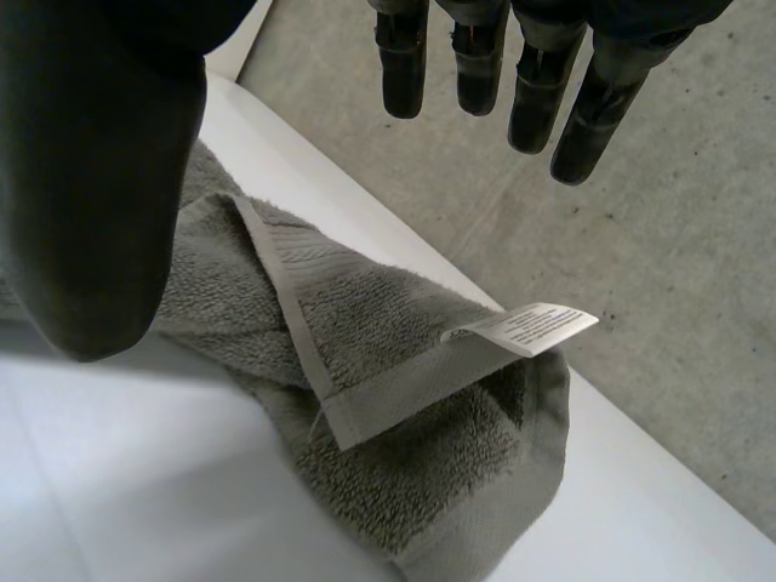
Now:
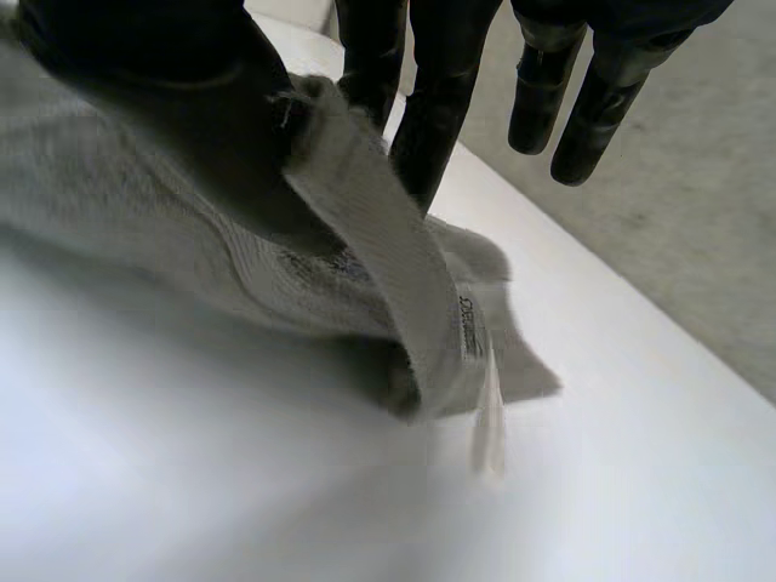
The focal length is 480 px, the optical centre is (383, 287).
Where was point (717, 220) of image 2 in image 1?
[703, 325]
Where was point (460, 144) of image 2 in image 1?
[398, 220]
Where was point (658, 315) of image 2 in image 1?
[642, 436]
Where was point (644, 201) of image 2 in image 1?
[617, 299]
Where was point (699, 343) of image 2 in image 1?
[689, 471]
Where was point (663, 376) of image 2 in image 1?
[683, 530]
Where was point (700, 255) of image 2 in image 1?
[685, 365]
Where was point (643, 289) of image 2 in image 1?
[619, 401]
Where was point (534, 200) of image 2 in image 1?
[486, 290]
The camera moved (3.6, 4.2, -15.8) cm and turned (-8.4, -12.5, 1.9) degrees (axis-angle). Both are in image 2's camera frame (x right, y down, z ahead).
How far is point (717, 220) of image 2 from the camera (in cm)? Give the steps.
In image 1: (703, 325)
Lens distortion: small
Without the rotation = (703, 325) rotated by (8.4, 12.5, -1.9) degrees = (884, 240)
Disparity in x = 884 − 717 = 167 px
Pixels from centre = 884 − 383 = 501 px
Depth = (focal length × move right − pixels from centre × move ahead) / disparity = (480 × 3.6 − 501 × (-15.8)) / 167 = (1728 − (-7915.8)) / 167 = 9643.8 / 167 = 57.7 cm
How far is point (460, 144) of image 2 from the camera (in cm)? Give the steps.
In image 1: (398, 220)
Lens distortion: small
Without the rotation = (398, 220) rotated by (8.4, 12.5, -1.9) degrees = (504, 140)
Disparity in x = 504 − 460 = 44 px
Pixels from centre = 504 − 383 = 121 px
Depth = (focal length × move right − pixels from centre × move ahead) / disparity = (480 × 3.6 − 121 × (-15.8)) / 44 = (1728 − (-1911.8)) / 44 = 3639.8 / 44 = 82.7 cm
